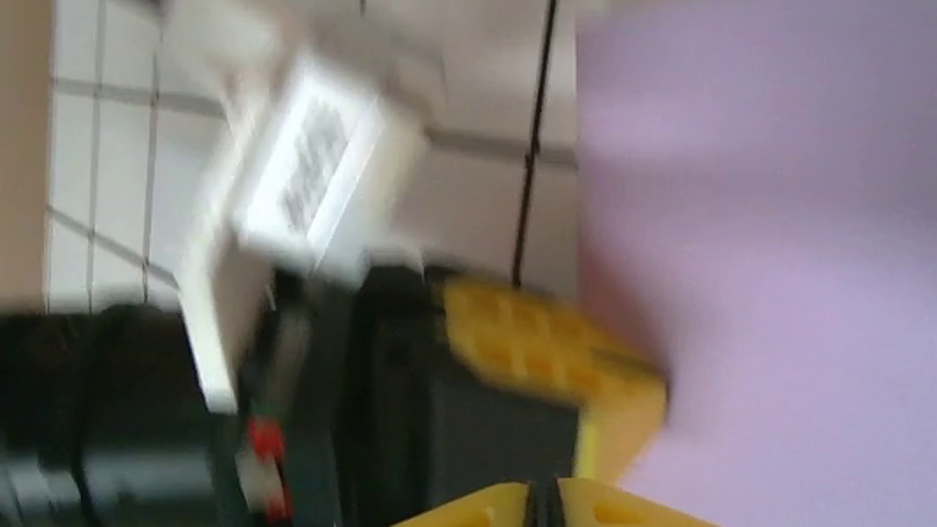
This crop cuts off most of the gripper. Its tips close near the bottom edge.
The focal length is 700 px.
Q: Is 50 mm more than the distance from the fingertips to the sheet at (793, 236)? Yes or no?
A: no
